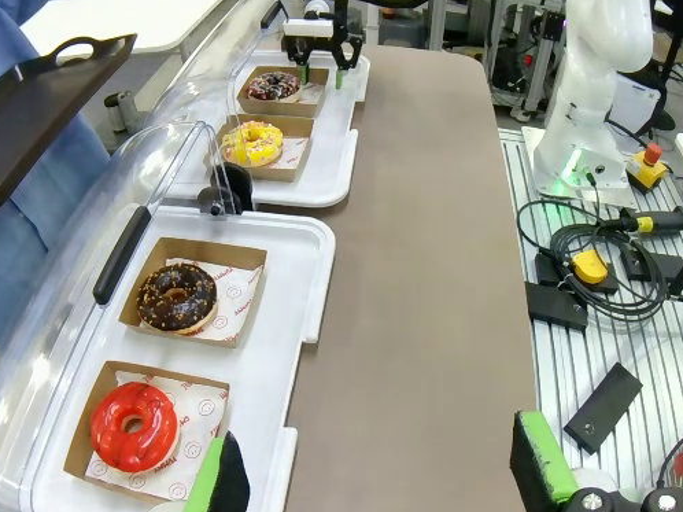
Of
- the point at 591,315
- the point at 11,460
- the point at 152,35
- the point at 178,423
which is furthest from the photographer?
the point at 152,35

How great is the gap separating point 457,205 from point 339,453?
393mm

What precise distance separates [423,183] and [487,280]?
192 millimetres

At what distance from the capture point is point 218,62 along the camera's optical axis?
0.592 metres

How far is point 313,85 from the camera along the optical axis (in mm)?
885

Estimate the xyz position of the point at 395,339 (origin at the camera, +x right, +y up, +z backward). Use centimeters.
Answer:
(6.0, -9.2, -54.3)

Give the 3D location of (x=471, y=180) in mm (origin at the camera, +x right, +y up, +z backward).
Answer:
(195, 115, -729)

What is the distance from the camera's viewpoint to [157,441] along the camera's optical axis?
0.416m

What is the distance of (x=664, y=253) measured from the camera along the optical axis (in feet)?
2.750

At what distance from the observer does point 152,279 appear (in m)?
0.547

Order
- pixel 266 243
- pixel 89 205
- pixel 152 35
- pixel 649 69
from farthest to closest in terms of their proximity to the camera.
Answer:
pixel 649 69, pixel 152 35, pixel 266 243, pixel 89 205

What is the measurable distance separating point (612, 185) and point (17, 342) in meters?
1.042

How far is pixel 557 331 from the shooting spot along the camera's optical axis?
72.6cm

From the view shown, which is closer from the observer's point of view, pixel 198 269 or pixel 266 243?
pixel 198 269

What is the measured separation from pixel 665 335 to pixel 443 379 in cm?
49.4

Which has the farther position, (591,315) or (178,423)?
(591,315)

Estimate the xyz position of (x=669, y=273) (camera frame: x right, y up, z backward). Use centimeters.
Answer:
(61.3, -2.3, -78.6)

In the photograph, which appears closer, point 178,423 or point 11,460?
point 11,460

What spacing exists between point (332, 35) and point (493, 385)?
525mm

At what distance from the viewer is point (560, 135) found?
907 mm

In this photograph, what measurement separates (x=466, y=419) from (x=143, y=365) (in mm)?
338

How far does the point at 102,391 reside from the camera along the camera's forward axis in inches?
17.93

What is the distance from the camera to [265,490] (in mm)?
404
